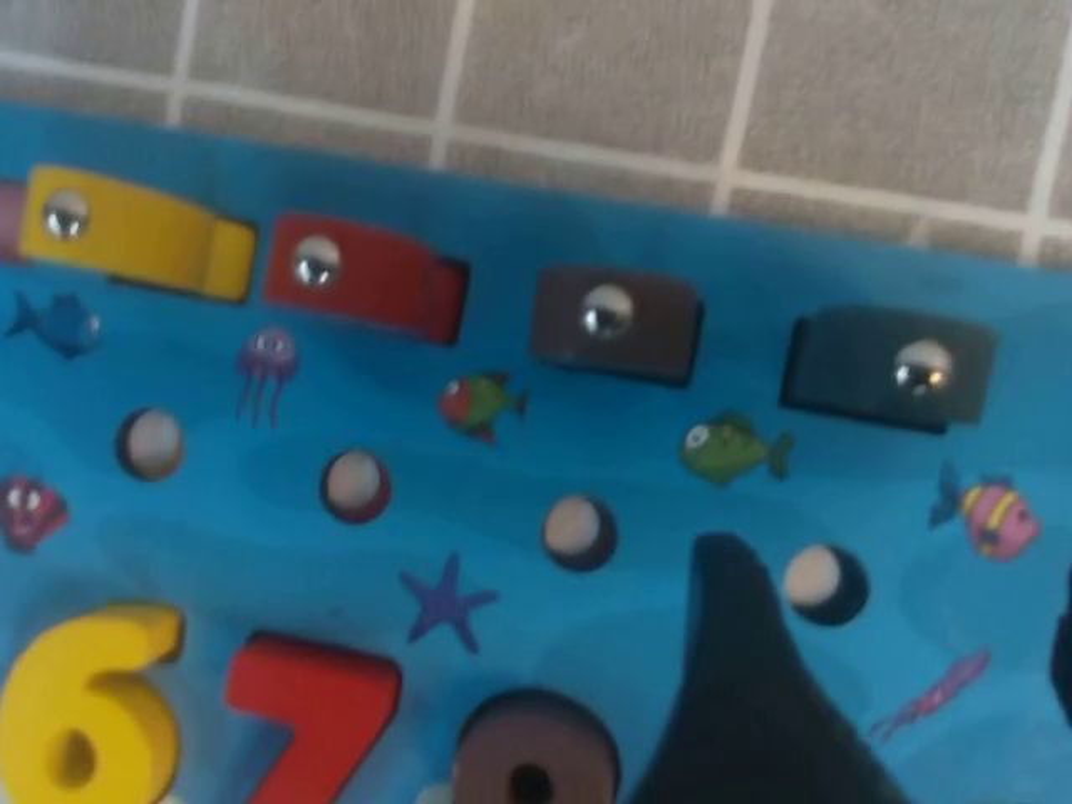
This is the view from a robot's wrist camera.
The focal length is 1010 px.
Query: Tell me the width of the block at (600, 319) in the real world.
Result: Approximately 1.4 cm.
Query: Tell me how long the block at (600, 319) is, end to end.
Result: It's 2.3 cm long.
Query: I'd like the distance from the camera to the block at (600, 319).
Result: The block at (600, 319) sits about 13.4 cm away.
